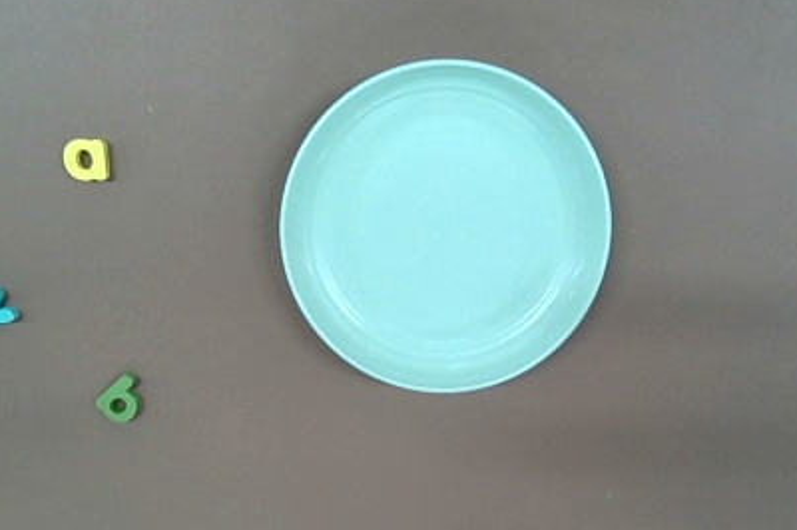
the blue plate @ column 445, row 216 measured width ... 0.197 meters
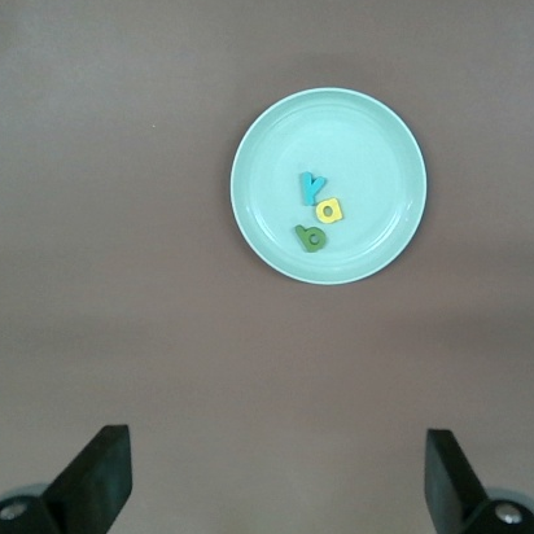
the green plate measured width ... 0.197 meters
